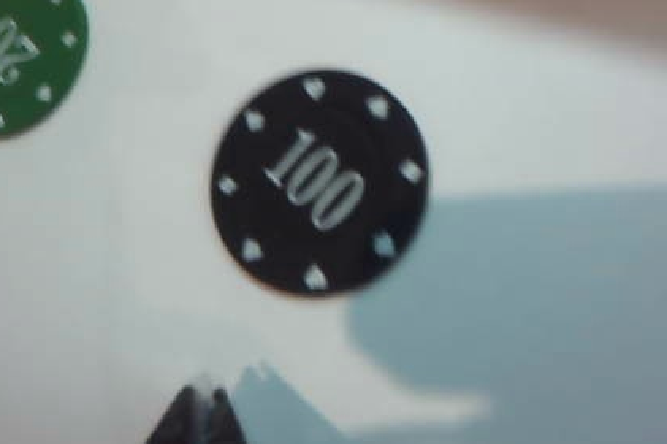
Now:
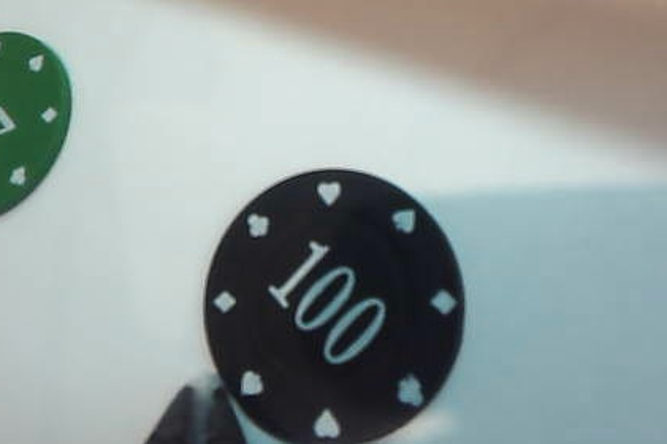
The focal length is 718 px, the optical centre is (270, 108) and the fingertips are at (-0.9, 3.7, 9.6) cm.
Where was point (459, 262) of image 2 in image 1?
[424, 138]
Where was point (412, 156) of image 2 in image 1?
[385, 53]
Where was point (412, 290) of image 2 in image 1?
[386, 165]
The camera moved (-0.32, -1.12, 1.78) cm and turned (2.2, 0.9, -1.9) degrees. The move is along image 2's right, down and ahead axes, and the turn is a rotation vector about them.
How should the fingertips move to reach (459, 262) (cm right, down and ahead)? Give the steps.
Same point in image 1: (424, 138)
Lens distortion: small
Corrected for the turn = (424, 138) rotated by (-2.2, -0.9, 1.9) degrees = (411, 170)
Parallax in y = 170 - 262 = -92 px
Pixels from centre = 170 - 108 = 62 px
Depth = (focal length · move down - pixels from centre · move ahead) / parallax = (718 · (-1.12) - 62 · 1.78) / (-92) = (-804.16 - 110.36) / (-92) = -914.52 / (-92) = 9.9 cm
Right of the camera = (x - centre x) · depth / focal length = (459 - 270) · 9.9 / 718 = 2.6 cm
Down from the camera = (y - centre y) · depth / focal length = (262 - 108) · 9.9 / 718 = 2.1 cm
Offset = (right, down, depth) - fingertips = (2.6, 2.1, 9.9) - (-0.9, 3.7, 9.6) = (3.5, -1.6, 0.3) cm
Between the fingers? maybe
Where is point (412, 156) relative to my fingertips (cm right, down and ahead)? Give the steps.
Same point in image 1: (385, 53)
Lens distortion: small
Corrected for the turn = (385, 53) rotated by (-2.2, -0.9, 1.9) degrees = (375, 84)
Parallax in y = 84 - 156 = -72 px
Pixels from centre = 84 - 108 = -24 px
Depth = (focal length · move down - pixels from centre · move ahead) / parallax = (718 · (-1.12) - (-24) · 1.78) / (-72) = (-804.16 - (-42.72)) / (-72) = -761.44 / (-72) = 10.6 cm
Right of the camera = (x - centre x) · depth / focal length = (412 - 270) · 10.6 / 718 = 2.1 cm
Down from the camera = (y - centre y) · depth / focal length = (156 - 108) · 10.6 / 718 = 0.7 cm
Offset = (right, down, depth) - fingertips = (2.1, 0.7, 10.6) - (-0.9, 3.7, 9.6) = (3.0, -3.0, 1.0) cm
Between the fingers? no
